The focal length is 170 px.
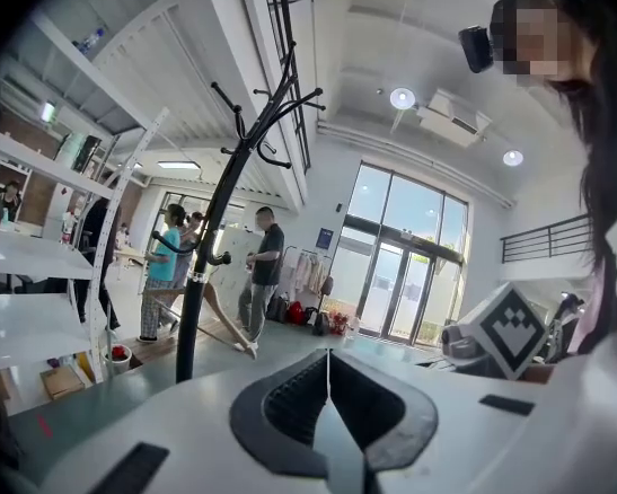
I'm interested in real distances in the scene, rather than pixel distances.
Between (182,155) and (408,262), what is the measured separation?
217.31 inches

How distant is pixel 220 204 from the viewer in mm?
415

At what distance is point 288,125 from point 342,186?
2.30 metres

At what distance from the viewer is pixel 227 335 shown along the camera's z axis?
2.08m

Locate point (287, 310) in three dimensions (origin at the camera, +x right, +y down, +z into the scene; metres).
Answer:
(-0.444, 1.269, 3.253)

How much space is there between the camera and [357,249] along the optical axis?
12.785ft

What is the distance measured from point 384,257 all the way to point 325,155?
3041 mm

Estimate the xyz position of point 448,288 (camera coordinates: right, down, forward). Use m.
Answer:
(3.735, 1.047, 3.602)

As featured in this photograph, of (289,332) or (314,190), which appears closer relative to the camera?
(289,332)

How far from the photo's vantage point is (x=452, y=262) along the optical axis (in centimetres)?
371.3

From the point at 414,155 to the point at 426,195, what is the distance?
3.871ft

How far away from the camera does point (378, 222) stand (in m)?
3.98

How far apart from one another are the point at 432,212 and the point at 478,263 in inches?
76.52

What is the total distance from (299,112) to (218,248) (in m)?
3.21

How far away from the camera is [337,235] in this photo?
12.476ft

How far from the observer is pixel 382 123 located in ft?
12.55

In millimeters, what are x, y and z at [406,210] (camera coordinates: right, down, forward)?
(2555, -1014, 4034)

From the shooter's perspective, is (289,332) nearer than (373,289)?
Yes

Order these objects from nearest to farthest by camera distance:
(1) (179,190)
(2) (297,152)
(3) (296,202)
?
(2) (297,152) → (3) (296,202) → (1) (179,190)

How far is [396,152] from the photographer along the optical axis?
150.71 inches

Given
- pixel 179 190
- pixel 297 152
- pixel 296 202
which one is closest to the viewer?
pixel 297 152

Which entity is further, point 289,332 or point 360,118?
point 360,118

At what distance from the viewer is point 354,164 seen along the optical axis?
4.09 metres
